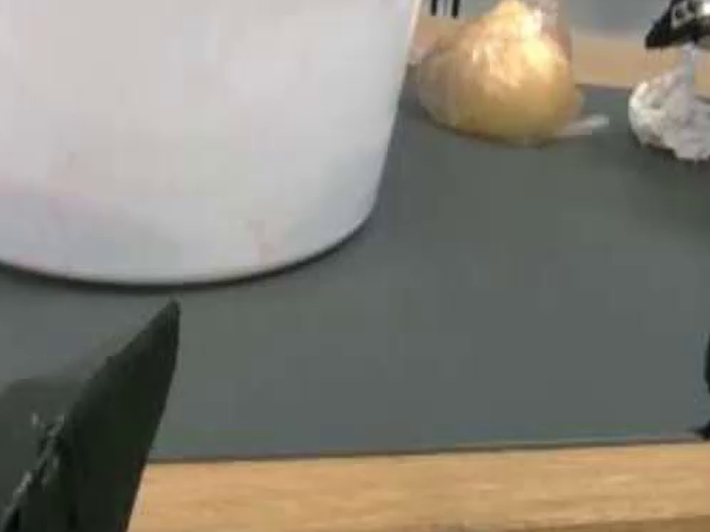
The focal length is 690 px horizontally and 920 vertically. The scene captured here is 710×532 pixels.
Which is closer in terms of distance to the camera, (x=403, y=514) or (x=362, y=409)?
(x=403, y=514)

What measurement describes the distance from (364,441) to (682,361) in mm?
121

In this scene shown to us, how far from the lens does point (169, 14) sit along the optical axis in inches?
7.47

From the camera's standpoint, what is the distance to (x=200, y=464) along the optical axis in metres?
0.170

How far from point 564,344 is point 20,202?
0.175 m

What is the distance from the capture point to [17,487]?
80 millimetres

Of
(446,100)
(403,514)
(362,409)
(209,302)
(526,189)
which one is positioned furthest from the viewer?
(446,100)

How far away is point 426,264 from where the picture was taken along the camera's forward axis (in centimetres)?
26.8

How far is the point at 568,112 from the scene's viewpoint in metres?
0.414

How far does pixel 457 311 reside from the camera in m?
0.240

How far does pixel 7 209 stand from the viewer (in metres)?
0.212

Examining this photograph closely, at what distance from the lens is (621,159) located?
0.410m

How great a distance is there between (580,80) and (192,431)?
496 mm

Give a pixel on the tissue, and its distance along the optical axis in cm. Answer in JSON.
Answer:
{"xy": [676, 114], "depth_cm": 42.8}

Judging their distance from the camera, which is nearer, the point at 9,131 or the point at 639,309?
the point at 9,131

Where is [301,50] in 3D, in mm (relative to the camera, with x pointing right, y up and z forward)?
(-15, 48, 210)

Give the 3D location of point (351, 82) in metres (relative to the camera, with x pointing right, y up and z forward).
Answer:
(-0.001, 0.044, 0.230)

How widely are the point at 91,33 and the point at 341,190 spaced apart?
0.092m
